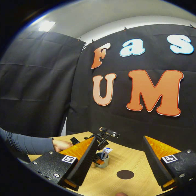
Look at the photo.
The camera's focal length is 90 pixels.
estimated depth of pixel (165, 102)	33.6 cm.
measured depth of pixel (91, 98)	81.5 cm.
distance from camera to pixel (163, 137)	33.5 cm.
